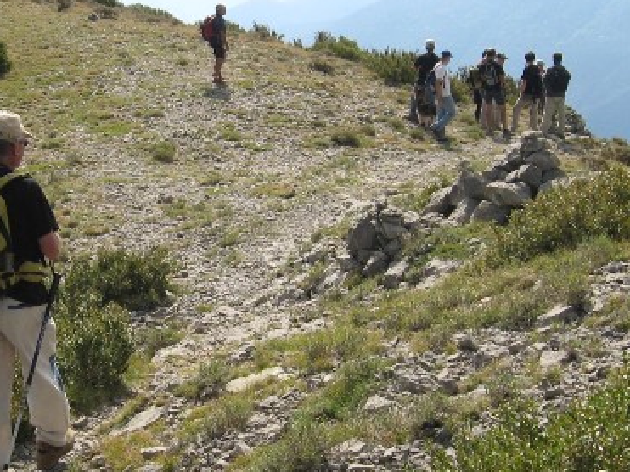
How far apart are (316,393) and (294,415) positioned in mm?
413

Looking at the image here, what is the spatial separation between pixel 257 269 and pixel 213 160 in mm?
7814

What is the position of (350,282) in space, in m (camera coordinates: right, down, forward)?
(0.44, 0.61, 11.14)

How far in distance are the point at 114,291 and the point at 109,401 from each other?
3328 millimetres

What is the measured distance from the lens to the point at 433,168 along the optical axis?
764 inches

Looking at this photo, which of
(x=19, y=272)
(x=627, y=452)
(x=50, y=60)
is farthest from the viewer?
(x=50, y=60)

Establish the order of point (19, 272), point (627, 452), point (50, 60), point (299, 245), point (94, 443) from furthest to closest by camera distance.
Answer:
point (50, 60), point (299, 245), point (94, 443), point (19, 272), point (627, 452)

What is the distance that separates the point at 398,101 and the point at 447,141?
14.5ft

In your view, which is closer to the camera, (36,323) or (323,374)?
(36,323)

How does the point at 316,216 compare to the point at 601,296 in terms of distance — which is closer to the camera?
the point at 601,296

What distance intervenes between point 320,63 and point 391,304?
71.9 feet

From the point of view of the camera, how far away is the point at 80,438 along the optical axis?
790 cm

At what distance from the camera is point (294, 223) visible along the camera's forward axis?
631 inches

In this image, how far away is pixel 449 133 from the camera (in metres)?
23.4

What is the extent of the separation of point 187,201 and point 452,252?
26.9 feet

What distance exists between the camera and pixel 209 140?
872 inches

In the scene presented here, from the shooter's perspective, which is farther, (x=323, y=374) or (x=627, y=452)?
(x=323, y=374)

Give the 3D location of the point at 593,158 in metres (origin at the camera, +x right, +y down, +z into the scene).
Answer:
(5.44, -1.55, 17.67)

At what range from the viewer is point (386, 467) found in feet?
19.9

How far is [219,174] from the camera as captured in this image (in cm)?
1965

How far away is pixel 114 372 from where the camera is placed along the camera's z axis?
891 cm

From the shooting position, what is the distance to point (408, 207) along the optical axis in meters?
14.4

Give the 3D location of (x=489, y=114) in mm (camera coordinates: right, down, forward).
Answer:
(4619, -3286, 23499)
